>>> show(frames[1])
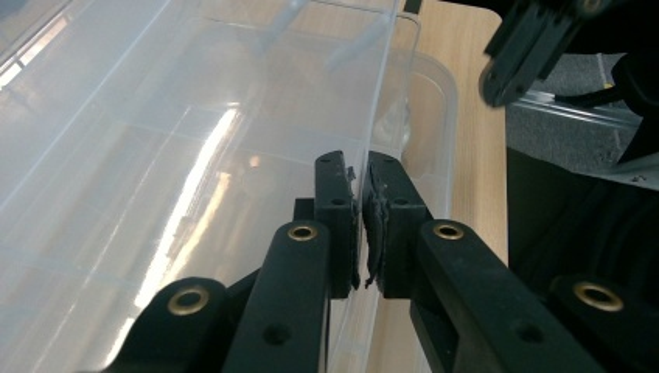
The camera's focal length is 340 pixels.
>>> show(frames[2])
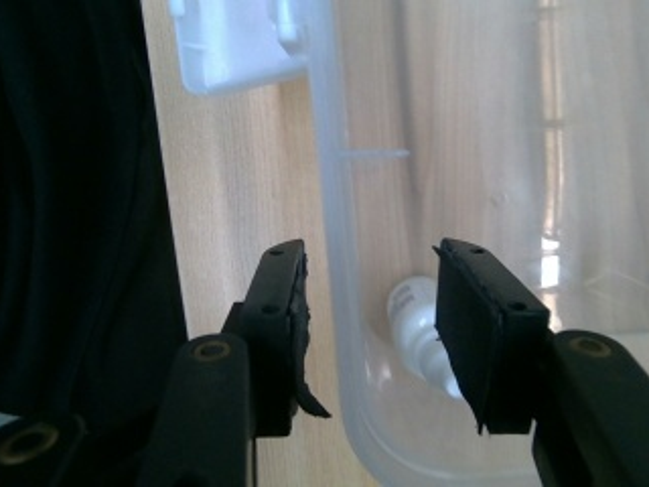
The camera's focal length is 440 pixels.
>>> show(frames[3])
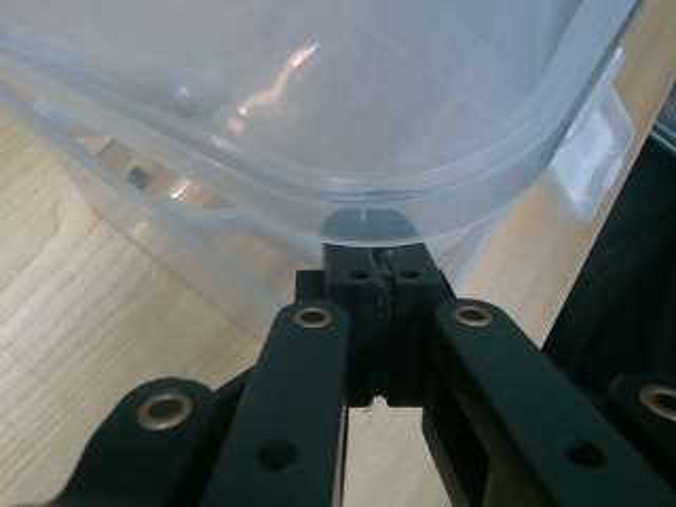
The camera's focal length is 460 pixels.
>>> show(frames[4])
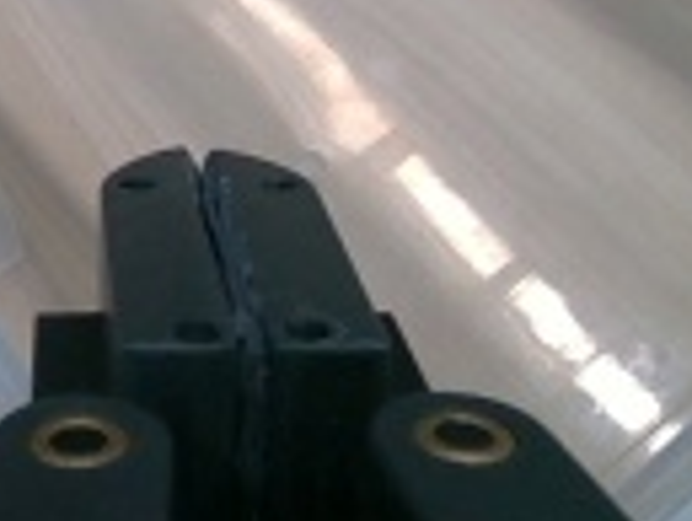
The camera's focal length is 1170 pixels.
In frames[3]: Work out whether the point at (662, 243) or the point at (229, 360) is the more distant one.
the point at (662, 243)
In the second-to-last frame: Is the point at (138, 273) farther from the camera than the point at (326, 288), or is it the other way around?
the point at (138, 273)
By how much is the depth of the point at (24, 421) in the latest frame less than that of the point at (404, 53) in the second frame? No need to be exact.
13 cm
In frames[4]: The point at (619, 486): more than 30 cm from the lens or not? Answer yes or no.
no
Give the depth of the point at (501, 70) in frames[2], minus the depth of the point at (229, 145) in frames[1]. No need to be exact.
-12 cm
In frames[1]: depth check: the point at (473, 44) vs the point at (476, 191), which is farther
the point at (473, 44)
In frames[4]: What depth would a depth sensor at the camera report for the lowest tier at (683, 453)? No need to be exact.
about 21 cm
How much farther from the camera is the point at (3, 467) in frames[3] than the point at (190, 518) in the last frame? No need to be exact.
11 cm
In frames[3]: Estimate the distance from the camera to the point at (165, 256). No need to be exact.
about 24 cm
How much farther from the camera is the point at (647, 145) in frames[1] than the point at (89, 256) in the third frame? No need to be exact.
11 cm
